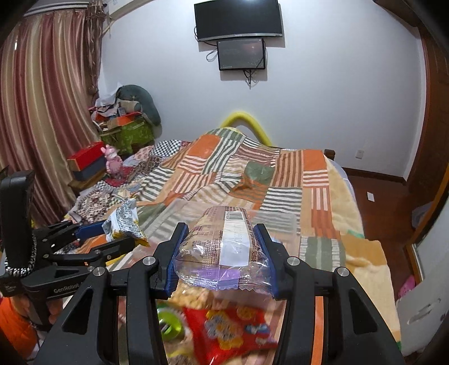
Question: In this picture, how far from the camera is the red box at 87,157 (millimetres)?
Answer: approx. 888 millimetres

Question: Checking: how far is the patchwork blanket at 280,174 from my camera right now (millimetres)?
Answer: approx. 645 millimetres

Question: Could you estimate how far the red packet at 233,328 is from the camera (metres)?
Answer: approx. 0.156 metres

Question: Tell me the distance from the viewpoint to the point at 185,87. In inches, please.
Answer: approx. 57.2 inches

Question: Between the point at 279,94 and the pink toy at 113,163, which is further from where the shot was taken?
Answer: the point at 279,94

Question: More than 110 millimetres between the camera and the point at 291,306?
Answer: no

